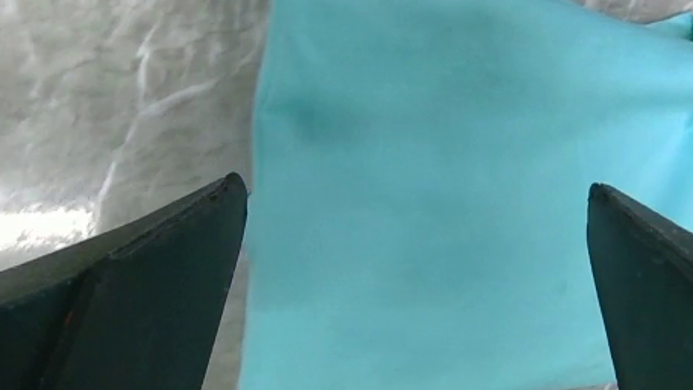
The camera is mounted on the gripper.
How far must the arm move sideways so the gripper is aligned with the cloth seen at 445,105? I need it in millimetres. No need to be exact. right by 8
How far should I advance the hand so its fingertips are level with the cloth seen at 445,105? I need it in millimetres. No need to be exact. 85
